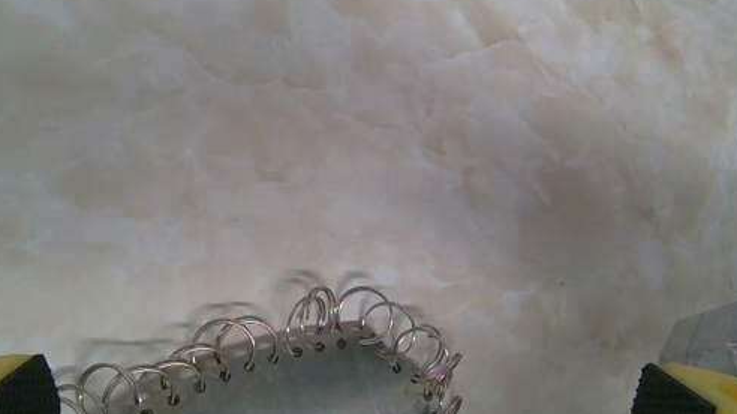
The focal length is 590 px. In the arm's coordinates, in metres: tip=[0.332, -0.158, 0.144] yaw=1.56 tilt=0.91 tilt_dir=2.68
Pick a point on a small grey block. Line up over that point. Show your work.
Small grey block: pixel (718, 338)
Where the gripper would land: (159, 381)
Gap right in the picture ≈ 0.126 m
Gap up in the picture ≈ 0.012 m
Picture right, in the arm's axes = (cos(yaw), sin(yaw)) = (cos(1.56), sin(1.56)) = (0.011, 1.000)
Picture up, in the arm's axes = (-sin(yaw), cos(yaw)) = (-1.000, 0.011)
Move = gap right × picture right + gap up × picture up = 0.126 × (0.011, 1.000) + 0.012 × (-1.000, 0.011) = (-0.011, 0.126) m
Target = tip + move = (0.332, -0.158) + (-0.011, 0.126) = (0.321, -0.032) m
Length of the move = √((-0.011)² + 0.126²) = 0.126 m
Lined up already (within 0.02 m)? 0.126 ≥ 0.02, so no
